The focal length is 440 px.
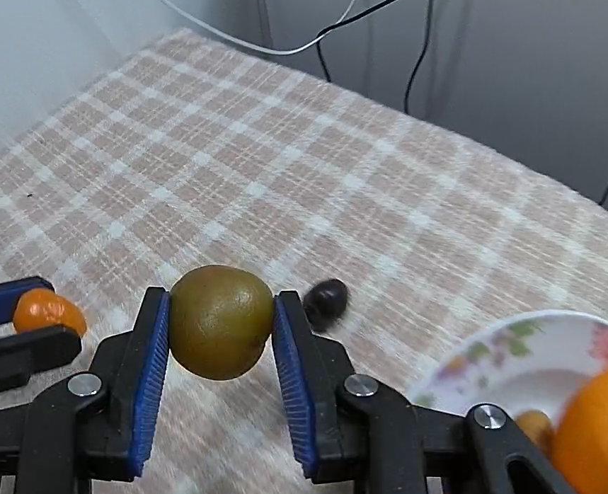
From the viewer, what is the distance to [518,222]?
255mm

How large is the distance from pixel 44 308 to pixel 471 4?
42.3cm

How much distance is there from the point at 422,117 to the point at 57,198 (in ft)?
1.346

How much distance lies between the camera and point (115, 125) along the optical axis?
0.316m

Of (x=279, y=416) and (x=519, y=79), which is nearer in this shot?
(x=279, y=416)

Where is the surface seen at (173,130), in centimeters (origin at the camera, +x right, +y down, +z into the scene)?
(-9.8, -8.8, 30.9)

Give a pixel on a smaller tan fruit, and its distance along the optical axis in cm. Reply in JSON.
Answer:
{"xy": [534, 424], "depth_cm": 16.3}

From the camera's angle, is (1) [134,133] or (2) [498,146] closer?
(1) [134,133]

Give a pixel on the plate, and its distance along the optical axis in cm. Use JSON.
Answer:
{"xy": [518, 347], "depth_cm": 18.4}

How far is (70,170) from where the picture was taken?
0.292 m

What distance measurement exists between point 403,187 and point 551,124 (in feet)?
0.815

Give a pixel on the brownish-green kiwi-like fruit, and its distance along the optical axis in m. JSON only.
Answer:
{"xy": [221, 321], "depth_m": 0.116}

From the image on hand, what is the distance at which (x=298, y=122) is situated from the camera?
1.010 ft

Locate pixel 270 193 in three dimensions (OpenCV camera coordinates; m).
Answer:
(-0.021, -0.034, 0.273)

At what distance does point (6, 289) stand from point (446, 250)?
225 millimetres

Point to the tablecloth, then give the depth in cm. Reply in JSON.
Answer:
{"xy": [249, 171], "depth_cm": 28.4}

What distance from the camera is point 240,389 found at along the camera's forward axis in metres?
0.207

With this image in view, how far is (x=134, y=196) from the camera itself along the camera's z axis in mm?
275

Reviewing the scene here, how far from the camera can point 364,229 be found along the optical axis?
0.257 m

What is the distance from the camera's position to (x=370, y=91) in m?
0.518
